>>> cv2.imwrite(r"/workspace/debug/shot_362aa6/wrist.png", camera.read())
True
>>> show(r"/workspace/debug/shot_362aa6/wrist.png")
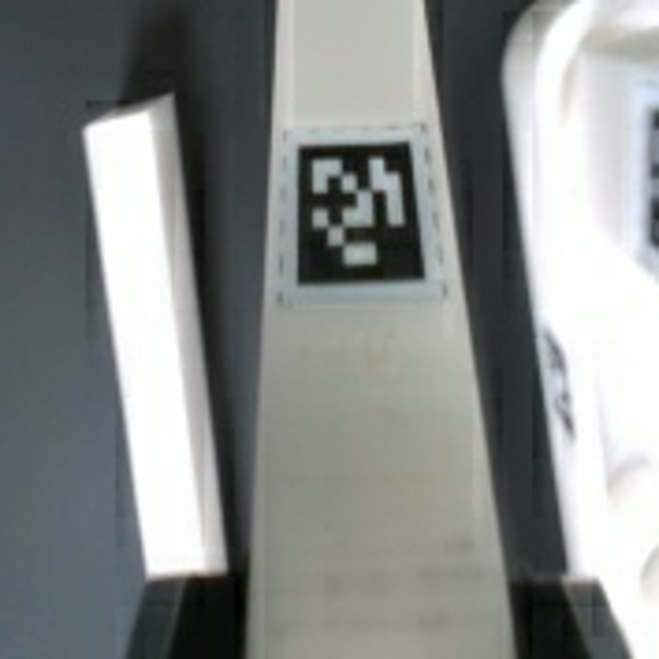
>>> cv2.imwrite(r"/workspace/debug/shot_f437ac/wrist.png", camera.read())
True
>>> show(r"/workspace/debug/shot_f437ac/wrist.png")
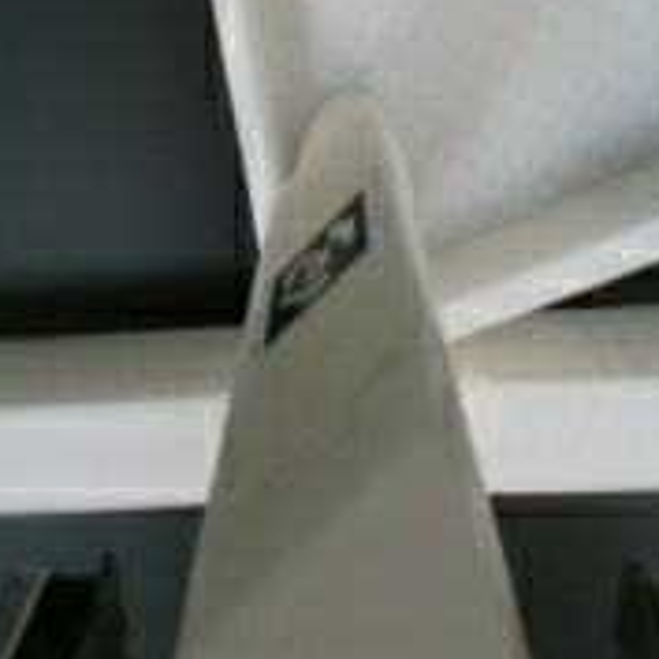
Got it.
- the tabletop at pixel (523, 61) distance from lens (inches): 6.8
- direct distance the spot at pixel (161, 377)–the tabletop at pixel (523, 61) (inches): 4.8
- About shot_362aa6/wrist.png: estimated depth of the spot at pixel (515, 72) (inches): 8.2
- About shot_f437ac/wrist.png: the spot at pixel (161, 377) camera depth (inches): 7.2
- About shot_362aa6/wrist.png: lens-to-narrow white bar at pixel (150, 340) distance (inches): 7.9
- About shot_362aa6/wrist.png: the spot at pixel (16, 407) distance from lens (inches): 9.2
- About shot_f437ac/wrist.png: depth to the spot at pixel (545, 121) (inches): 7.0
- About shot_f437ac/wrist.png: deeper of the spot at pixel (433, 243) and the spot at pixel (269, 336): spot at pixel (433, 243)
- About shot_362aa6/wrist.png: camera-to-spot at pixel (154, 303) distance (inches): 7.8
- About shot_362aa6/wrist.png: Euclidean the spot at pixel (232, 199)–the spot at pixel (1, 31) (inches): 3.4
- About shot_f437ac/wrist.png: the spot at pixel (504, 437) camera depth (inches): 6.7
